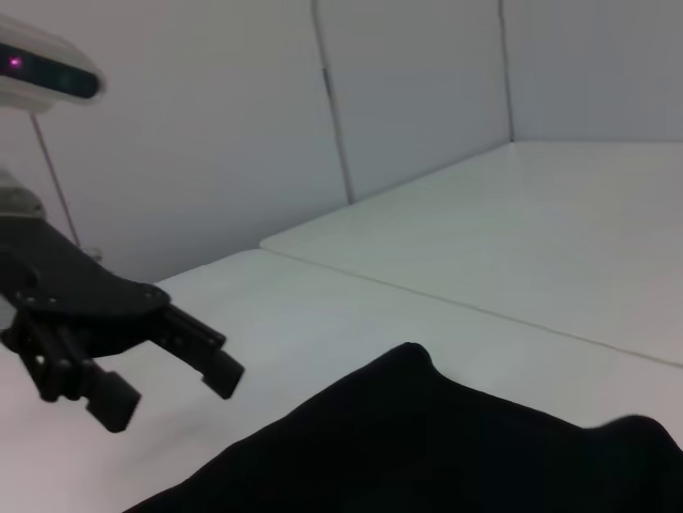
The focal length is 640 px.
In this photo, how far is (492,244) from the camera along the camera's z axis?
0.733 m

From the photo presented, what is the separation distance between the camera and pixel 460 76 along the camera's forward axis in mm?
1118

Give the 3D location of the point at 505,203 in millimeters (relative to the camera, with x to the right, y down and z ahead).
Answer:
(212, -73, 873)

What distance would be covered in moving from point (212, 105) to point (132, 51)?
120 mm

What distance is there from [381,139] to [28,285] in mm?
759

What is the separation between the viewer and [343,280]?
0.710 meters

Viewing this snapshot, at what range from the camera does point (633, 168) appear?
0.926m

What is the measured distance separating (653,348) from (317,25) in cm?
67.7

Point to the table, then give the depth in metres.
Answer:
[513,234], 0.748 metres

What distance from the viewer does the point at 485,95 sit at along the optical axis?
116.1cm

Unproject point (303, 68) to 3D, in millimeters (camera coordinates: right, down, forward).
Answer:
(-65, -274, 940)

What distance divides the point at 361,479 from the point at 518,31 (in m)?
0.953

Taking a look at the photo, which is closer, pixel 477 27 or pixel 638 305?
pixel 638 305

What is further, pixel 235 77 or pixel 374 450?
pixel 235 77

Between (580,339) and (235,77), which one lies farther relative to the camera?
(235,77)

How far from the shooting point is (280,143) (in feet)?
3.087

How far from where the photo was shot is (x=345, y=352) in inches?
21.46

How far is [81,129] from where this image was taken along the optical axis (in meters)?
0.778
